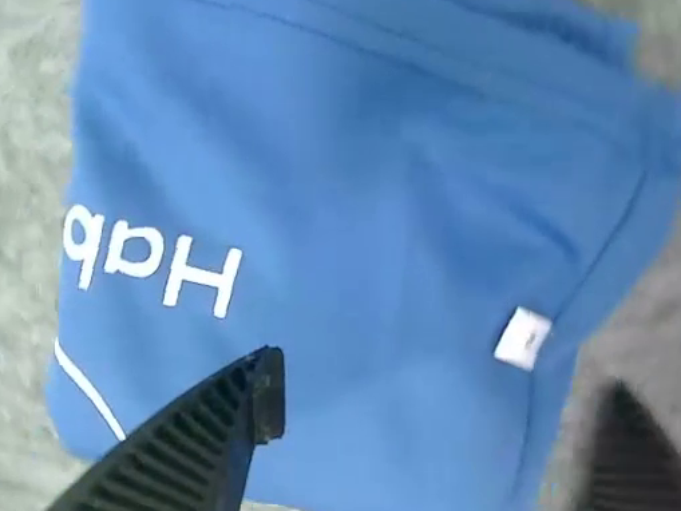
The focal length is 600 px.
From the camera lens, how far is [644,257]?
0.599ft

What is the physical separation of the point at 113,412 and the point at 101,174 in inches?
3.22

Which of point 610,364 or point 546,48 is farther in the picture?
point 610,364

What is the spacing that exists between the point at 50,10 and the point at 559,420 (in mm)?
198

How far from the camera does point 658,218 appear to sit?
178 millimetres

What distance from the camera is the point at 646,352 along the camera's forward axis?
7.59 inches

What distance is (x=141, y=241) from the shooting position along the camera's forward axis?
0.18m

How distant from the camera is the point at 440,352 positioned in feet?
0.63

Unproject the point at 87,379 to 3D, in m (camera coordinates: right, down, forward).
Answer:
(-0.085, 0.042, 0.201)

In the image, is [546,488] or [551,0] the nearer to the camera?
[551,0]

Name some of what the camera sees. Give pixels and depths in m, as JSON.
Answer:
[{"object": "blue shirt", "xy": [356, 216], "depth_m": 0.181}]

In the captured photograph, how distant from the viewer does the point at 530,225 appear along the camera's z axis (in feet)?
0.59

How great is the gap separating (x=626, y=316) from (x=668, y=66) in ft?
0.24

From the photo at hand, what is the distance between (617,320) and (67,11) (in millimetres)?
184

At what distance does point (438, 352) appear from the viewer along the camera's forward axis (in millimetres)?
191

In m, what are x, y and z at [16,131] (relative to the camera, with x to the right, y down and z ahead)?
(-0.094, -0.036, 0.175)

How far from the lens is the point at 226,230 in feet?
0.60
